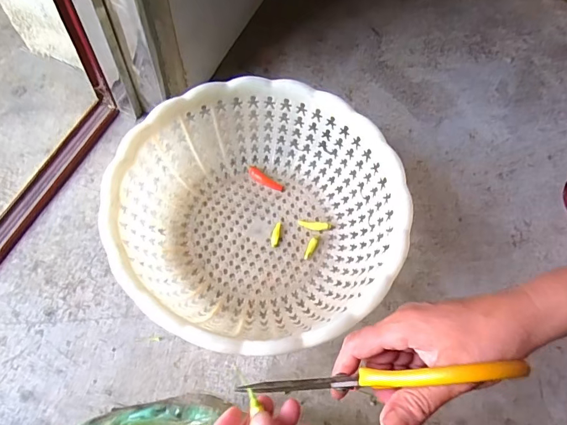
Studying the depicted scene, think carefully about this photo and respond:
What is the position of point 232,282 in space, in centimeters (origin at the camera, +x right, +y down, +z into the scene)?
(-6.4, 9.0, 54.6)

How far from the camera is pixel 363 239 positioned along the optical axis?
1.821 feet

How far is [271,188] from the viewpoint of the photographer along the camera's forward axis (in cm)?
60.9

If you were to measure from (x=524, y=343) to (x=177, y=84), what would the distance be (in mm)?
537

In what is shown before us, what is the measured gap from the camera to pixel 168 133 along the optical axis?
1.817 ft

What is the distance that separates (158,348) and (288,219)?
232 millimetres

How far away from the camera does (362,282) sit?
19.23 inches

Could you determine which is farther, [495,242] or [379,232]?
[495,242]

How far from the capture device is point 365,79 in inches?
28.74

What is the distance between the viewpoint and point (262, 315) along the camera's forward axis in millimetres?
524

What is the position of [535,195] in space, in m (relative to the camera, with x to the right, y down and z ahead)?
(0.378, -0.025, 0.644)

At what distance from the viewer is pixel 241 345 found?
0.410 meters

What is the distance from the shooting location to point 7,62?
69.5 centimetres

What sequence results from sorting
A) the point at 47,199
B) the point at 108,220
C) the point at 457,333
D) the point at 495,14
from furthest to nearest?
the point at 495,14 → the point at 47,199 → the point at 108,220 → the point at 457,333

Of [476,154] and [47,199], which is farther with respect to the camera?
[476,154]

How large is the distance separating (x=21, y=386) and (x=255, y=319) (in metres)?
0.270

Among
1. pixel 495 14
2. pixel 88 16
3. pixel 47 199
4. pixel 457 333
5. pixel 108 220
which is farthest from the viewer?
pixel 495 14

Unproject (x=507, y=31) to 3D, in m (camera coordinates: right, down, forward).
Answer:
(0.431, -0.348, 0.825)

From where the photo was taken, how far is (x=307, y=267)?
0.559 metres

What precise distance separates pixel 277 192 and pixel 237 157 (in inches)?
3.21

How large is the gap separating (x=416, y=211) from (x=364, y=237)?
0.109m

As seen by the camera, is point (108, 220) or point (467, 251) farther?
point (467, 251)

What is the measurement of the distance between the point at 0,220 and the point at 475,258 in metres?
0.644
